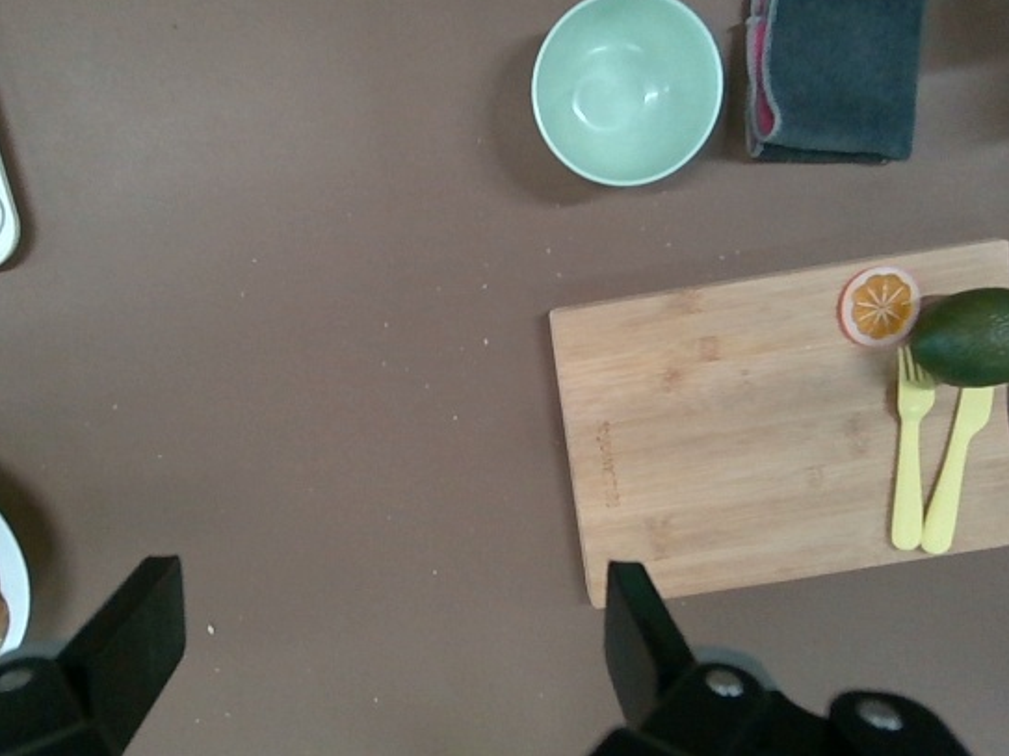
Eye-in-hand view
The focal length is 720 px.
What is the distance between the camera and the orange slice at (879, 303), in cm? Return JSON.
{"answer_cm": 50.6}
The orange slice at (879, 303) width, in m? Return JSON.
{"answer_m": 0.059}
